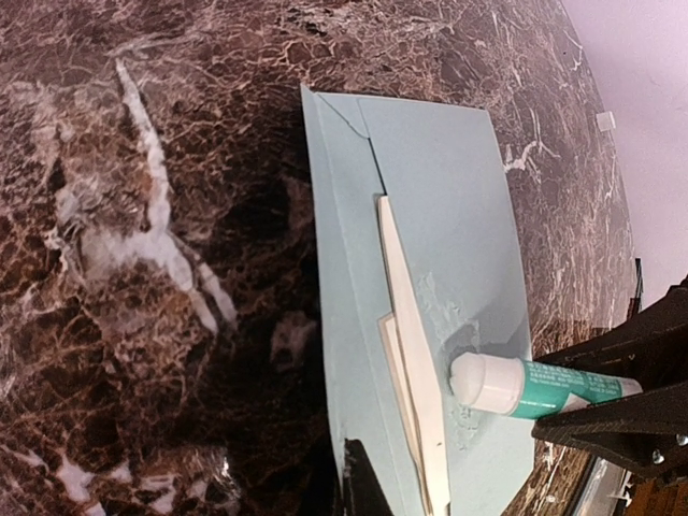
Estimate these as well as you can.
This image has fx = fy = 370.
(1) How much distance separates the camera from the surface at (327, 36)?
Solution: 10.9 centimetres
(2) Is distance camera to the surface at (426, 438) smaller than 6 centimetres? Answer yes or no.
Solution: No
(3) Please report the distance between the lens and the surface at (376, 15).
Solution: 12.5 centimetres
